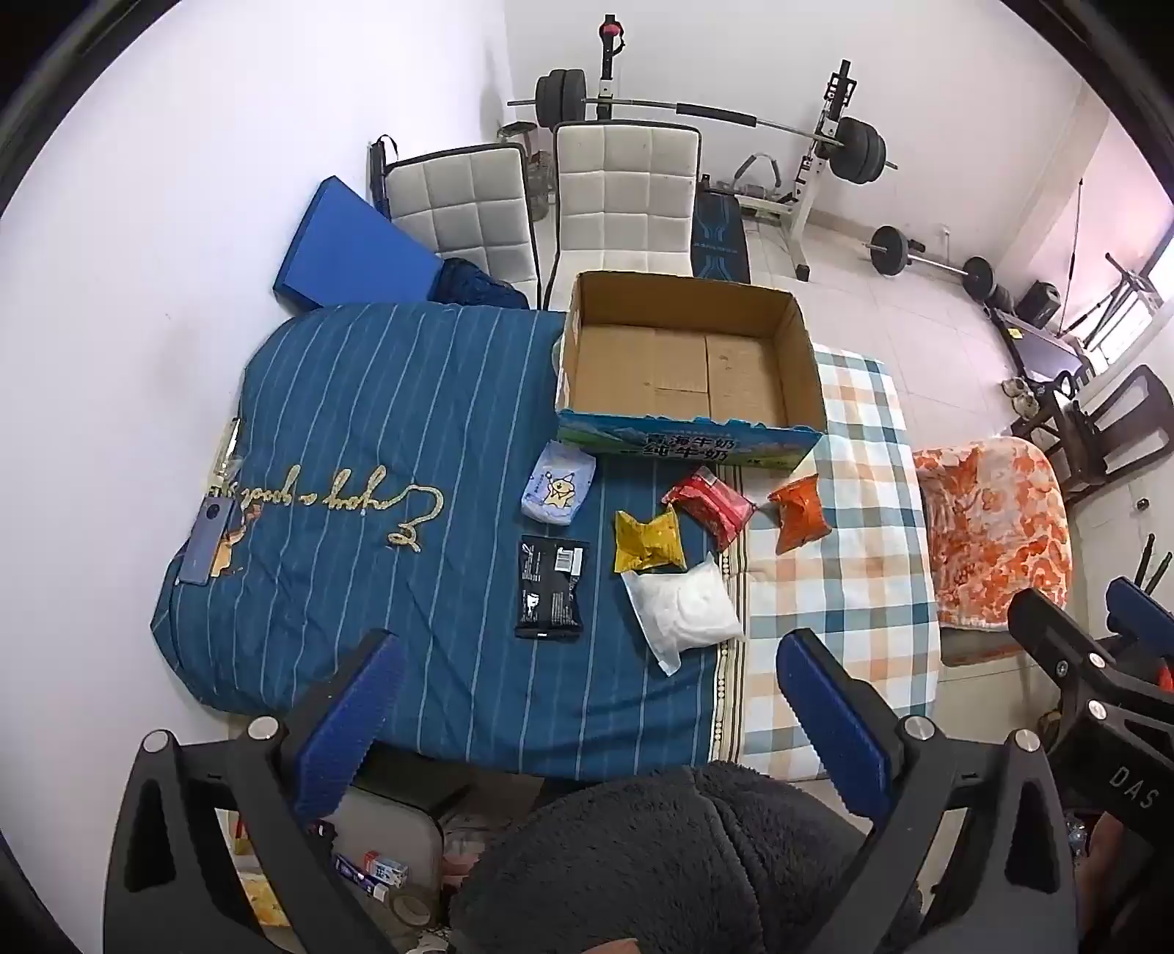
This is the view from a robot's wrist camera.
Question: What's the spatial distance between the yellow packet located at (648, 541) and the blue striped cover located at (353, 456)?
Answer: 43.6 cm

Question: What's the spatial distance between the cardboard box located at (690, 364) and the flat black packet located at (552, 588)?
Answer: 39.0 cm

Question: What's the spatial distance between the white bag located at (683, 610) and the red packet located at (710, 508)?
Answer: 13.9 cm

Question: What's the spatial distance between the barbell rack located at (830, 147) and the checked cloth located at (859, 529)?
Answer: 183.9 cm

Question: What's the spatial distance between the pale blue pouch located at (558, 486) and the orange packet located at (802, 512)?
Answer: 31.0 cm

Question: which one is more distant the cardboard box or the red packet located at (710, 508)
Answer: The cardboard box

Question: Would the pale blue pouch go between two walls 10 cm apart?
Answer: Yes

